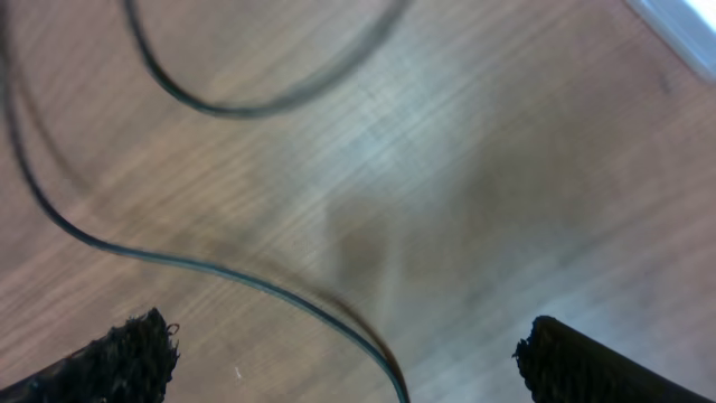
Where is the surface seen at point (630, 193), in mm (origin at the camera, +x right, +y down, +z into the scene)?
(117, -3, 153)

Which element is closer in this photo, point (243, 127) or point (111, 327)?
point (243, 127)

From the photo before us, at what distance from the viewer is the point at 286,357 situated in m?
0.204

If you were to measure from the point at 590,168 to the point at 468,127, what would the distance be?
0.178 ft

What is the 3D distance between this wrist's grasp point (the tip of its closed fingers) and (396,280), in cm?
9.0

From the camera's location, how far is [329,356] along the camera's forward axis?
197 mm

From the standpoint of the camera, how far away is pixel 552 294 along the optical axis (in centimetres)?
16.6

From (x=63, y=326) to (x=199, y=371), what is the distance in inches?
4.11

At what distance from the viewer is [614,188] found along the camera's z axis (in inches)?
6.05

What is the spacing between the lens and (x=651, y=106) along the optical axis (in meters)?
0.146

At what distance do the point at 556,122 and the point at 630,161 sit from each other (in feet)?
0.111

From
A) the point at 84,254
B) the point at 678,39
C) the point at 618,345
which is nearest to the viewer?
the point at 678,39

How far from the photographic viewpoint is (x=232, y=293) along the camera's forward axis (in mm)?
206

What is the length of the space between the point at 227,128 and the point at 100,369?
0.143 metres

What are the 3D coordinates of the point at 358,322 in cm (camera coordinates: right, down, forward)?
(0.2, 6.4, 19.0)

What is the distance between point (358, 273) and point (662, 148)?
0.470 ft

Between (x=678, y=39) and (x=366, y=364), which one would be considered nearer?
(x=678, y=39)

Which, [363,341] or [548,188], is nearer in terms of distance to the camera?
[548,188]

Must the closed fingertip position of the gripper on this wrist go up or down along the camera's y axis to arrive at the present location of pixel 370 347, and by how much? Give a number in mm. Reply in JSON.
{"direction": "down", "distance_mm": 43}

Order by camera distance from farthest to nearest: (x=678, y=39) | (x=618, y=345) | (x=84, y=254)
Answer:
(x=84, y=254) → (x=618, y=345) → (x=678, y=39)

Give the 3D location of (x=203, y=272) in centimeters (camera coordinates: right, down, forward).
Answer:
(-8.7, 4.2, 20.8)

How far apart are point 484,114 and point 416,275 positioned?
3.24 inches

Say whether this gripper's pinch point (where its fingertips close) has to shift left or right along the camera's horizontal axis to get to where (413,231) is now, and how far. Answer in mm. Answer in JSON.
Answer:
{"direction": "right", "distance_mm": 29}

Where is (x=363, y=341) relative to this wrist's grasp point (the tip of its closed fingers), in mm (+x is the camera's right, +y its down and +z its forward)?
(5, 40, 97)

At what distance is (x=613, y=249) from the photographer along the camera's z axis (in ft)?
0.516

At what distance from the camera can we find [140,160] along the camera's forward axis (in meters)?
0.207

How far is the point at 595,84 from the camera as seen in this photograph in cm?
15.0
